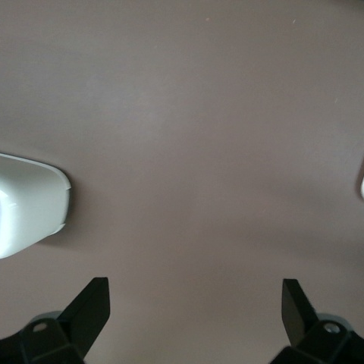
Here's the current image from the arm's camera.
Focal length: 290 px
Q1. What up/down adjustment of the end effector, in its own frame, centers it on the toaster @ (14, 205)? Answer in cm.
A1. 1.2 cm up

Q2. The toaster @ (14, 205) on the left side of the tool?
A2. Yes

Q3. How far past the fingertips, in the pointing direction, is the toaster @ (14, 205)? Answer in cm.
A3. 25.0 cm

